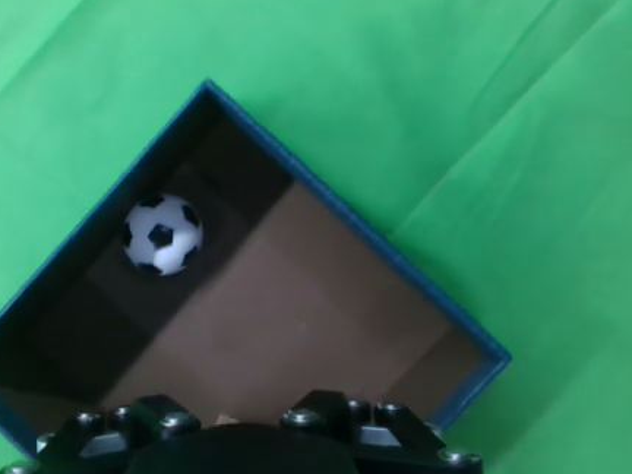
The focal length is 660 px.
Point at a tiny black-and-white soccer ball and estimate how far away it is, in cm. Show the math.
Location: (164, 223)
Edge pixels: (134, 262), (191, 206)
Apparent size = √((191 − 134)² + (262 − 206)²) = 80 px
Actual size ≈ 3.3 cm
Distance = focal length × actual size / apparent size = 660 × 3.3 / 80 = 27.2 cm
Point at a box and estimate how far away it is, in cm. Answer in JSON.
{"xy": [300, 312], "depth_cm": 30.6}
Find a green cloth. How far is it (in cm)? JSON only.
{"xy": [486, 91], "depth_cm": 30.5}
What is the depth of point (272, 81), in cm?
30.6
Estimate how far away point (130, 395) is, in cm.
30.8
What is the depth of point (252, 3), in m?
0.305
